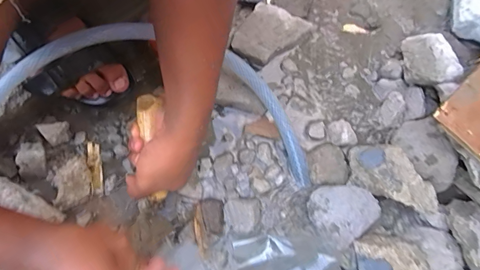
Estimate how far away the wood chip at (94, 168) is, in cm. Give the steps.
Edges: (91, 141), (97, 195)
Physical span ≈ 7.5 cm
Span in pixels = √((97 − 91)² + (195 − 141)²) = 54 px
Focal length ≈ 330 px
Depth = focal length × physical span / span in pixels = 330 × 7.5 / 54 = 45.8 cm
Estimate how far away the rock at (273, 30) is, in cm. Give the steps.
Edges: (289, 12), (248, 61)
Physical span ≈ 9.9 cm
Span in pixels = √((289 − 248)² + (61 − 12)²) = 64 px
Depth = focal length × physical span / span in pixels = 330 × 9.9 / 64 = 51.0 cm
